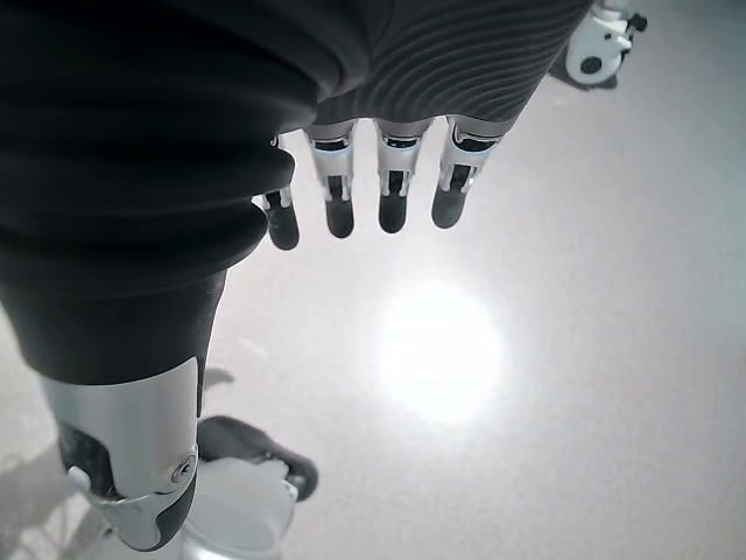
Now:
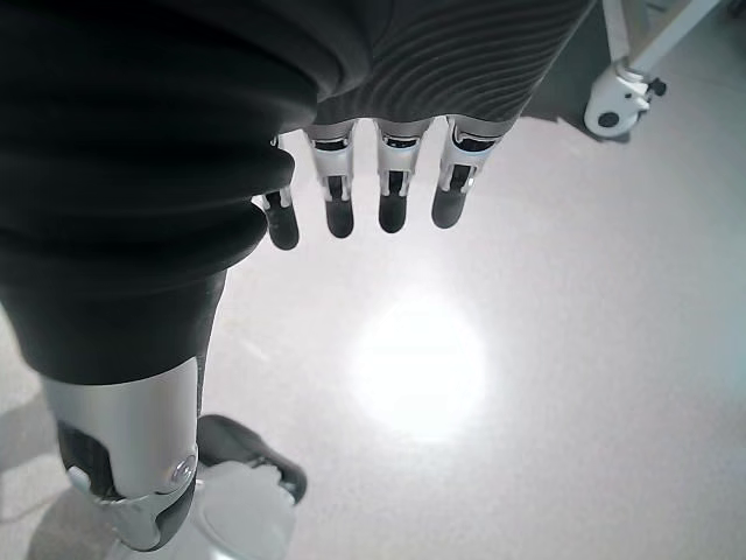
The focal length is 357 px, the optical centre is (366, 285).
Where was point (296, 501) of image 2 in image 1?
[305, 494]
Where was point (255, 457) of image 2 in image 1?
[260, 454]
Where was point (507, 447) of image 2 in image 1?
[521, 415]
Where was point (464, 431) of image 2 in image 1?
[474, 404]
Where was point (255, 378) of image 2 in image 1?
[254, 375]
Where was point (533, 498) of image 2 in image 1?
[553, 465]
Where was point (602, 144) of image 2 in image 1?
[587, 92]
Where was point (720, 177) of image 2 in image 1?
[716, 112]
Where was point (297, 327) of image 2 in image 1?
[291, 318]
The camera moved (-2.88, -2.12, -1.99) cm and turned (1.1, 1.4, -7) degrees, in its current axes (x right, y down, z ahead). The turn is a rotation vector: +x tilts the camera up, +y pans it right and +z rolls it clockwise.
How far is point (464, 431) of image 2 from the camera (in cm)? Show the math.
Match in image 1: (474, 404)
Lens distortion: small
With the camera's turn undone = (474, 404) rotated by (-1.1, -1.4, 7) degrees = (450, 423)
Shift in x = 450 − 464 = -14 px
Pixels from centre = 450 − 366 = 84 px
Depth = (focal length × move right − pixels from centre × move ahead) ÷ shift = (357 × (-2.88) − 84 × (-1.99)) ÷ (-14) = (-1028.16 − (-167.16)) ÷ (-14) = -861 ÷ (-14) = 61.5 cm
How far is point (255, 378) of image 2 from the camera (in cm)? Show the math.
Match in image 1: (254, 375)
Lens distortion: small
With the camera's turn undone = (254, 375) rotated by (-1.1, -1.4, 7) degrees = (233, 368)
Shift in x = 233 − 255 = -22 px
Pixels from centre = 233 − 366 = -133 px
Depth = (focal length × move right − pixels from centre × move ahead) ÷ shift = (357 × (-2.88) − (-133) × (-1.99)) ÷ (-22) = (-1028.16 − 264.67) ÷ (-22) = -1292.83 ÷ (-22) = 58.8 cm
